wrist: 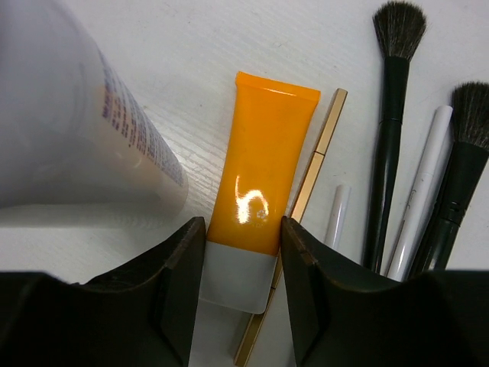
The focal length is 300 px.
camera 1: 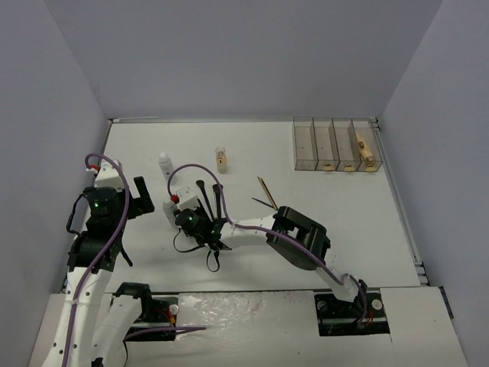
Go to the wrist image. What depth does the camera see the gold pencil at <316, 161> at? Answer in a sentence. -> The camera sees the gold pencil at <316, 161> at a depth of 16.0 cm.
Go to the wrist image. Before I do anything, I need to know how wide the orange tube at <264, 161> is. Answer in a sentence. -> The width across the orange tube at <264, 161> works out to 3.3 cm.
